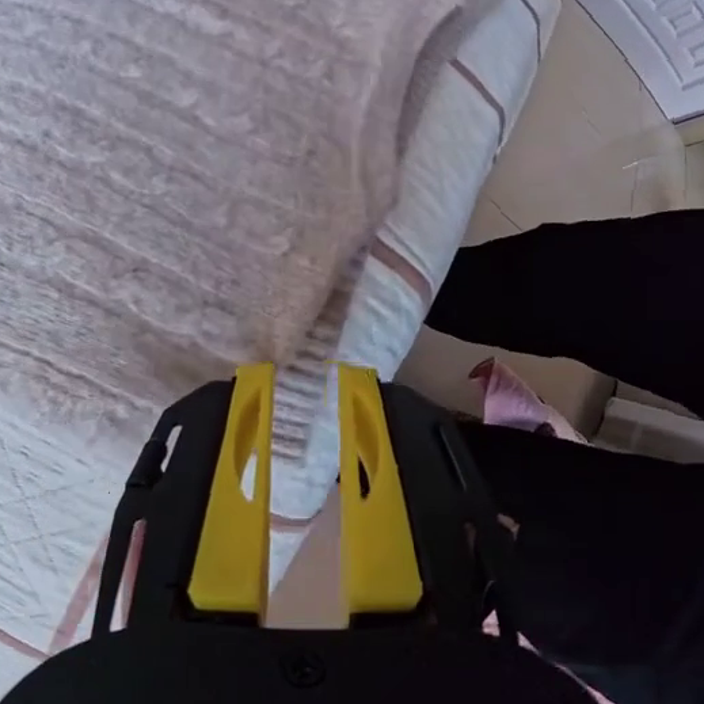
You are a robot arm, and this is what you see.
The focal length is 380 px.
What's the camera depth reading for pixel (128, 529) (millimeters)?
Answer: By my estimate, pixel (128, 529) is 64 millimeters from the camera.
What's the length of the vector from pixel (307, 387) to pixel (239, 597) (millimeters)?
Answer: A string stretched from pixel (307, 387) to pixel (239, 597) would measure 144 millimeters.
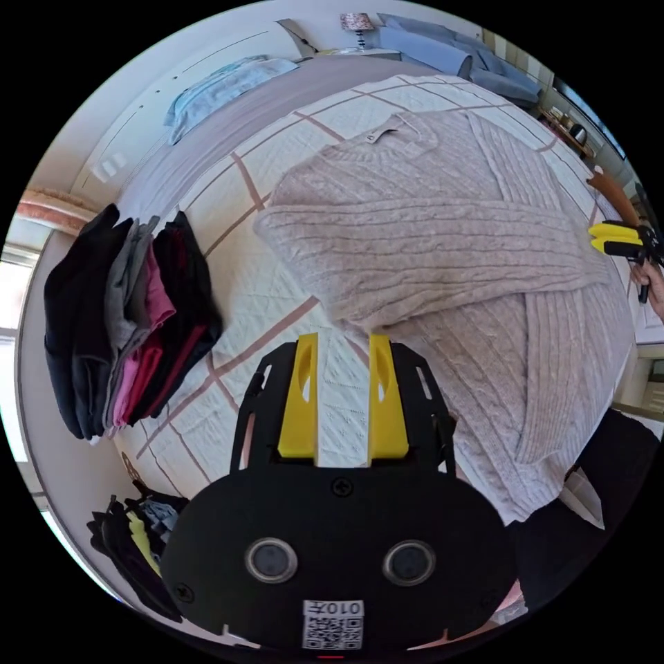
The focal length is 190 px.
What's the camera depth reading for pixel (294, 288) (millimeters)?
Answer: By my estimate, pixel (294, 288) is 202 millimeters from the camera.
What's the length of the vector from pixel (496, 346) to pixel (399, 210) (millimeters)?
Answer: A string stretched from pixel (496, 346) to pixel (399, 210) would measure 169 millimeters.
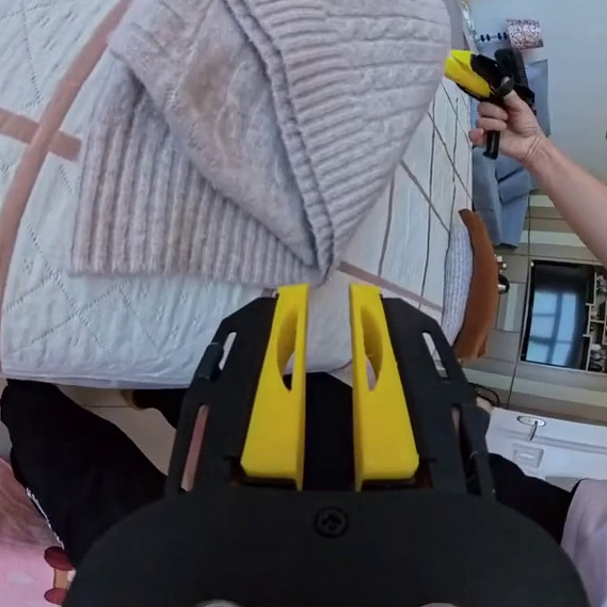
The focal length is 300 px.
What's the camera depth reading for pixel (100, 367) (millimeters)?
Answer: By my estimate, pixel (100, 367) is 151 millimeters from the camera.
What's the length of the vector from pixel (100, 367) to pixel (110, 381) (millimeters)?
Answer: A string stretched from pixel (100, 367) to pixel (110, 381) would measure 27 millimeters.
